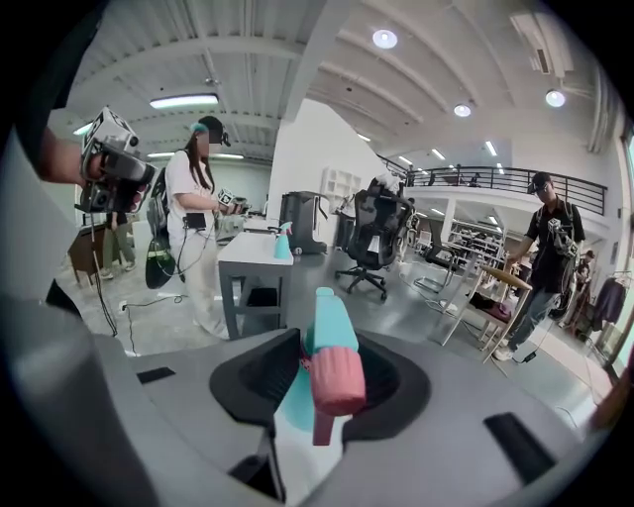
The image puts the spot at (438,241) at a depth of 6.7 ft.
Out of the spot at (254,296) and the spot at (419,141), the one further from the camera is the spot at (419,141).
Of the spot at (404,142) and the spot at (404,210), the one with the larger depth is the spot at (404,142).
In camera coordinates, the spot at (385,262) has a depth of 4.7 ft.
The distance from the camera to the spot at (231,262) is 2.4 ft.
